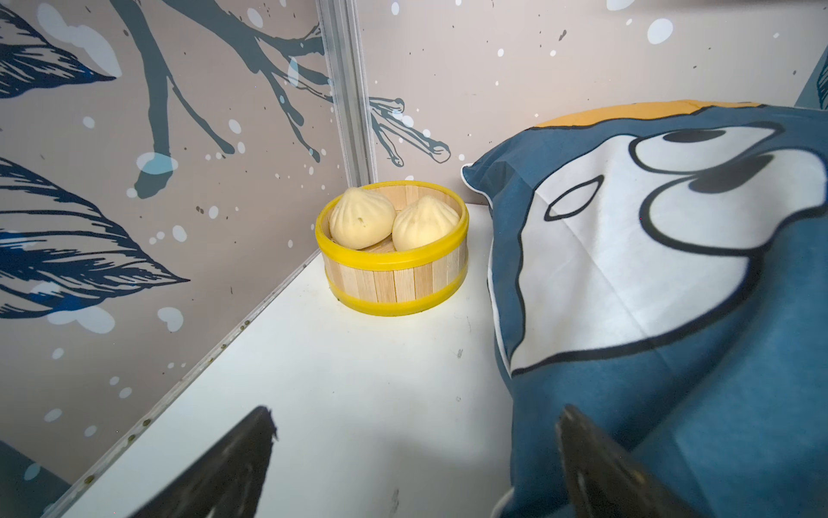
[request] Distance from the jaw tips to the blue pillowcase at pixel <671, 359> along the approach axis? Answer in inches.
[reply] Around 0.5 inches forward.
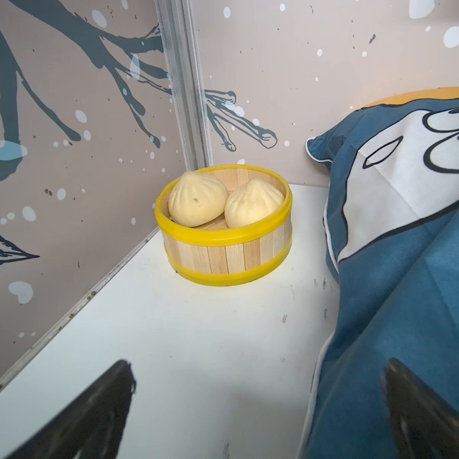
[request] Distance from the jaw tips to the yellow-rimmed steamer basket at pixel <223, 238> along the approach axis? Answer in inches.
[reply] Around 6.1 inches forward.
